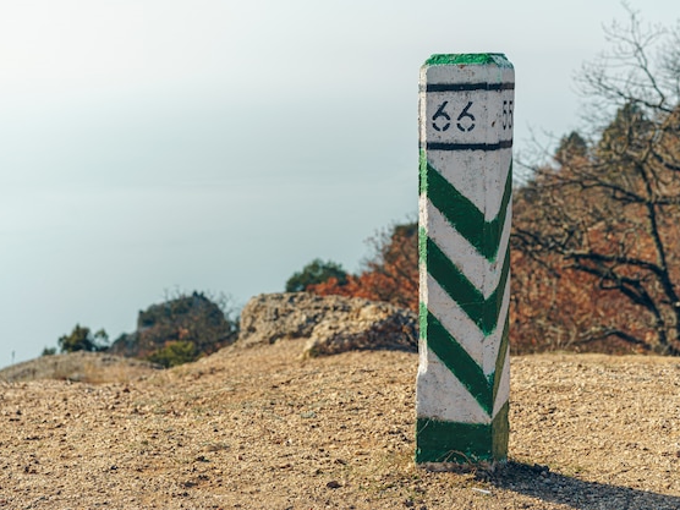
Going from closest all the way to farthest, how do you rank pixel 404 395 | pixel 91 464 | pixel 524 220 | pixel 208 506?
pixel 208 506 < pixel 91 464 < pixel 404 395 < pixel 524 220

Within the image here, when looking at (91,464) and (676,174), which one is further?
(676,174)

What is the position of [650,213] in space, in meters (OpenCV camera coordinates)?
(5.09, -0.68, 15.00)

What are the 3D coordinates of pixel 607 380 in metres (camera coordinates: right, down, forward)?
(2.01, 0.95, 6.88)

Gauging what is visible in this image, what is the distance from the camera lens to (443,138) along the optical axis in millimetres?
4592

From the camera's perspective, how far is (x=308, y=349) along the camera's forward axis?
907 centimetres

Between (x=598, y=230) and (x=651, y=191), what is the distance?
72.9 inches

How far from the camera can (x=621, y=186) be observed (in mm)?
15567

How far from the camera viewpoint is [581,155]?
52.8 ft

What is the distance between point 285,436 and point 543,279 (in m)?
12.2

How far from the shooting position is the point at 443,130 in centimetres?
458

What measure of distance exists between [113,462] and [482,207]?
8.46ft

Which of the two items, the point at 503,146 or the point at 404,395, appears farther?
the point at 404,395

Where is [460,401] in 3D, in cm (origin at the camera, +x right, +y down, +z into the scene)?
(63, 76, 476)

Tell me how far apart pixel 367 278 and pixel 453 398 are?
54.5ft

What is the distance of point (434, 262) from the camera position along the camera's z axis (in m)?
4.69

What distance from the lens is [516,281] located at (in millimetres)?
17465

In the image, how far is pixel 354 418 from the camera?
607 centimetres

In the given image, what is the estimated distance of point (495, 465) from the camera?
15.9 ft

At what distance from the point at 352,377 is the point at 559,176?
28.1 ft

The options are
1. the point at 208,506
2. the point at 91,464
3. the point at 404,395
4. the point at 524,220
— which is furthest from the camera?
the point at 524,220

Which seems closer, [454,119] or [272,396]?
[454,119]

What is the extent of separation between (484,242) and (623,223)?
38.1ft
